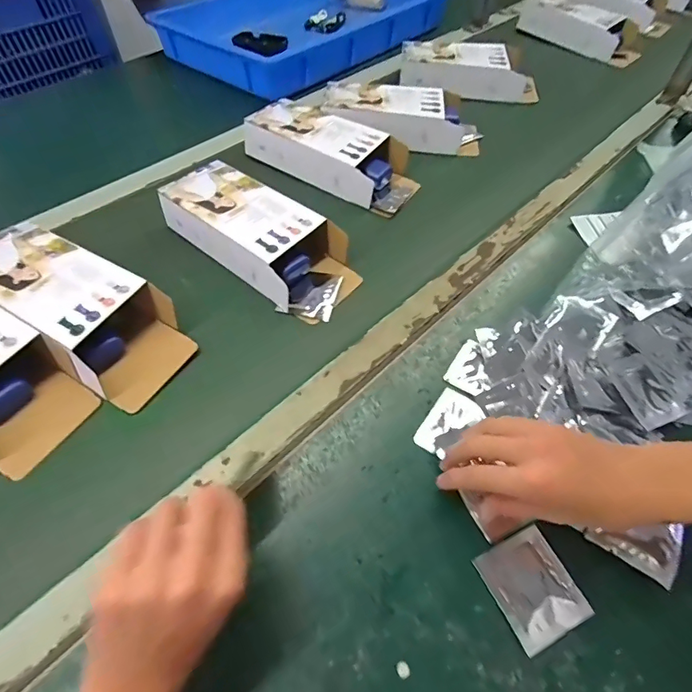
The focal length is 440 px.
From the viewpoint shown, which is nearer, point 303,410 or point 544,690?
point 544,690

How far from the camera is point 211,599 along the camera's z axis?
0.244 m

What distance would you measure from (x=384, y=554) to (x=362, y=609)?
1.65 inches

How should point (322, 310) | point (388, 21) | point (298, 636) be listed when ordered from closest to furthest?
point (298, 636) < point (322, 310) < point (388, 21)

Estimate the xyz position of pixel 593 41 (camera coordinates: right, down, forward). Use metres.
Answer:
(0.494, -0.607, 0.874)

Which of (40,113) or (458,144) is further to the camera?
(40,113)

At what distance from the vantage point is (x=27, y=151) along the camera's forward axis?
1.571 metres

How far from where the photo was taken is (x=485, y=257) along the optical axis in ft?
1.793

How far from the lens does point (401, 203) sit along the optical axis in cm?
60.5

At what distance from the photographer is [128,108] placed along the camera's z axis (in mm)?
1592

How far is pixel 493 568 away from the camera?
343 millimetres

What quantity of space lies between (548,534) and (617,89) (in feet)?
3.715

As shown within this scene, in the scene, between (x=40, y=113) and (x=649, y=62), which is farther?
(x=40, y=113)

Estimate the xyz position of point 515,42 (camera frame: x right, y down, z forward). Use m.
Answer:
(0.391, -0.700, 1.012)

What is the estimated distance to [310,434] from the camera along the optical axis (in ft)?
1.337

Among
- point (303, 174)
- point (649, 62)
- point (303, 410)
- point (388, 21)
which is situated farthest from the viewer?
point (649, 62)

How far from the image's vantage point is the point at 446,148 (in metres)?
0.680

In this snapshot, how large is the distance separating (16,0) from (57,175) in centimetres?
59.5

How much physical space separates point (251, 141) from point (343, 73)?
1.038ft

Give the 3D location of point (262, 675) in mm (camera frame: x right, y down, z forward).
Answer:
(-58, 227, 301)

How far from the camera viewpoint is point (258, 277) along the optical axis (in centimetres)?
49.9

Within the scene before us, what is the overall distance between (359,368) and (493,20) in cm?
95.8

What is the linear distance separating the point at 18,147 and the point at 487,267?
177.6cm
